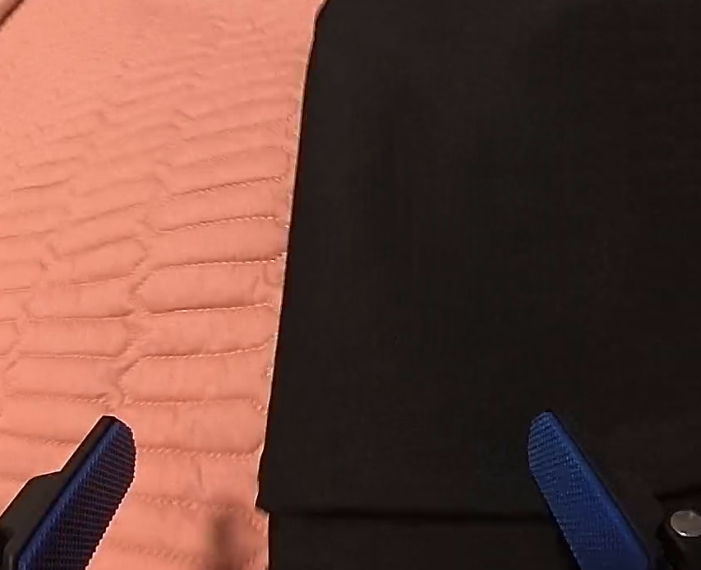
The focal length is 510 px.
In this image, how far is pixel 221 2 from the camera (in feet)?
0.952

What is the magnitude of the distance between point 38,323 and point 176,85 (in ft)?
0.466

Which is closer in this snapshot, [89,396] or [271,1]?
[89,396]

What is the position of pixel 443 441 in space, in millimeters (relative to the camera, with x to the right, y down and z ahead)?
(22, 37, 116)

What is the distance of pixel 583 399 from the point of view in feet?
0.375

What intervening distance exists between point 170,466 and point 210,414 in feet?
0.066

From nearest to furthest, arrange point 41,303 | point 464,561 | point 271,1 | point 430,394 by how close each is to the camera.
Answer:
point 464,561
point 430,394
point 41,303
point 271,1

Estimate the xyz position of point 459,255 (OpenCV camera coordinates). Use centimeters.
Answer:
(3.0, -0.8, 13.9)

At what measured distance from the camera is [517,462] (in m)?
0.109

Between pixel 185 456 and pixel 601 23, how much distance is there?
207 mm

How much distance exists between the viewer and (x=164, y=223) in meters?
0.190

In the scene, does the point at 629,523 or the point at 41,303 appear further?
the point at 41,303

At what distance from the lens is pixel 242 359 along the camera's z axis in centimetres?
15.0

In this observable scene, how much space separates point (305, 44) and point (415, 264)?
0.504 feet

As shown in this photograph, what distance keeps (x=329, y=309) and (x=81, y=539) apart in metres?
0.087

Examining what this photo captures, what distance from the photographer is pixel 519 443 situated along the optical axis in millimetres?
111

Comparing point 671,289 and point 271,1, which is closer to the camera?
point 671,289

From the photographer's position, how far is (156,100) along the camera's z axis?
0.242m

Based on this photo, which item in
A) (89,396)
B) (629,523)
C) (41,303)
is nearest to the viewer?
(629,523)

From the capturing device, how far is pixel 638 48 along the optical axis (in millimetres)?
150

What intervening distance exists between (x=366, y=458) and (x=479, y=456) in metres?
0.027

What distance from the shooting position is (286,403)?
132 mm

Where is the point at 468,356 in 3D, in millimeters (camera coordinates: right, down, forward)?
(30, 18, 126)
